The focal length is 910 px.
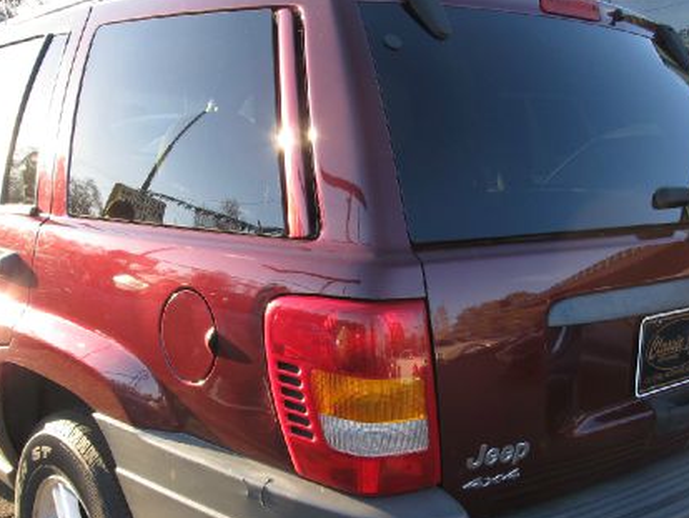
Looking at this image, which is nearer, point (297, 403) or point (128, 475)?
point (297, 403)

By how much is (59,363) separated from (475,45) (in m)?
1.36

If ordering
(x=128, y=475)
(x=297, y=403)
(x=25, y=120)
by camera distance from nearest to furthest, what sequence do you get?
(x=297, y=403) < (x=128, y=475) < (x=25, y=120)

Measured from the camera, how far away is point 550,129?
92.2 inches

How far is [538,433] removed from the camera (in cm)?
205

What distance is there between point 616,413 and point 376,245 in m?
0.79

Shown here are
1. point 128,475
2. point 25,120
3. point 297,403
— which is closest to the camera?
point 297,403

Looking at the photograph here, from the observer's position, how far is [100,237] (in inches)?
93.9

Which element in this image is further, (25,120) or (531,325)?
(25,120)

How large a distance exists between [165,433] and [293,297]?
51cm

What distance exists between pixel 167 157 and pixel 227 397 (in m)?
0.70

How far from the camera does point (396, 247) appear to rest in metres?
1.87

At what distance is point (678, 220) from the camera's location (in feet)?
7.98

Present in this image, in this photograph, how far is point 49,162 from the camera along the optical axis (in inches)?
107

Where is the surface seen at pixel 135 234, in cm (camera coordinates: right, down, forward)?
(-53, -6, 229)

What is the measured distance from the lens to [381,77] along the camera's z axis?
2047mm

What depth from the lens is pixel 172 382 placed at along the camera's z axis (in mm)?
2089

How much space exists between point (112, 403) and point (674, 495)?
55.9 inches

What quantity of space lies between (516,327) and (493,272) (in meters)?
0.13

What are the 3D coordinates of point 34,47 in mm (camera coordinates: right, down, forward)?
(-1024, -696, 3013)

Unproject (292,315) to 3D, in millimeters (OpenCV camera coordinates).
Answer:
(-108, 116, 1862)

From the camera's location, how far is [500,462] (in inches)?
78.0

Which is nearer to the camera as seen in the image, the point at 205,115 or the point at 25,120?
the point at 205,115
